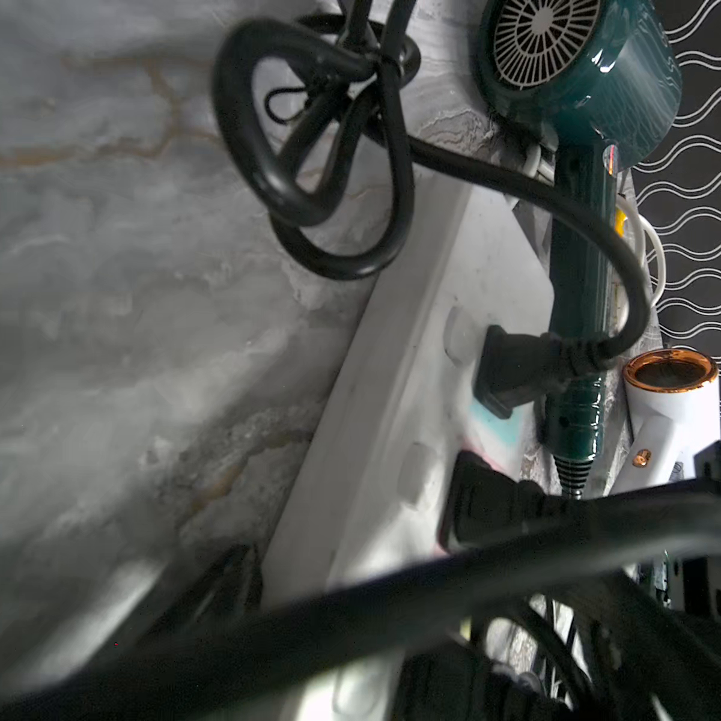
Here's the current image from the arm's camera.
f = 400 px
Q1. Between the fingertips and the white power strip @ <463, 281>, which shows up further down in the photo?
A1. the fingertips

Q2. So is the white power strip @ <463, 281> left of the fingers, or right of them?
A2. right

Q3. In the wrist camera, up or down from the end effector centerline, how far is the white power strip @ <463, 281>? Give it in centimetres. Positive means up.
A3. 4.6

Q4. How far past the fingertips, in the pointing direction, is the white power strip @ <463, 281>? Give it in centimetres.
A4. 6.0

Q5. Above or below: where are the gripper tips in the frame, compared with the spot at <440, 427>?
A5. below

